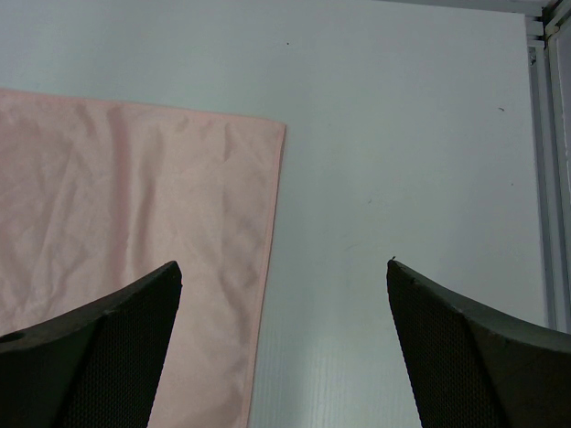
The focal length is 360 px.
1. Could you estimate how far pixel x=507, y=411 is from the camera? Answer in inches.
2.7
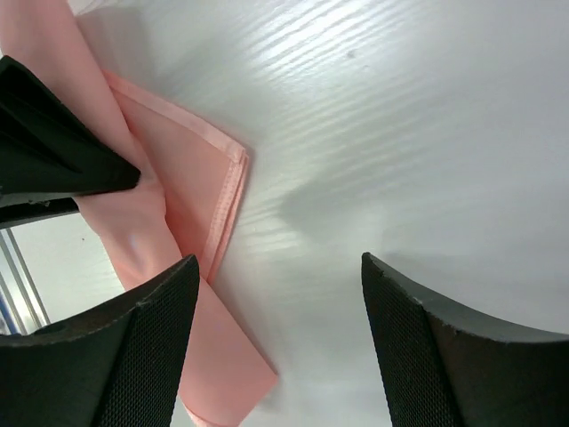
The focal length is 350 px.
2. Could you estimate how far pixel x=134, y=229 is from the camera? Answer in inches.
7.3
